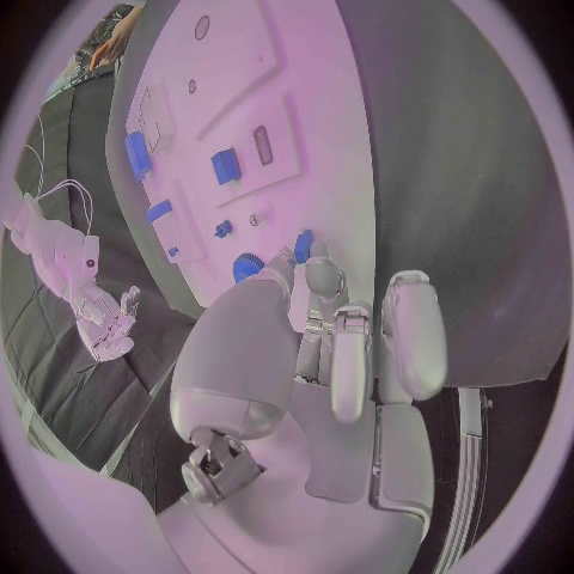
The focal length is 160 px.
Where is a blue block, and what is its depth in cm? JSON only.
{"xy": [226, 164], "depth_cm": 11.5}
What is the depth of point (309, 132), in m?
0.094
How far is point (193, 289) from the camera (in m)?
0.354
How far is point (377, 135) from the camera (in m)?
0.081
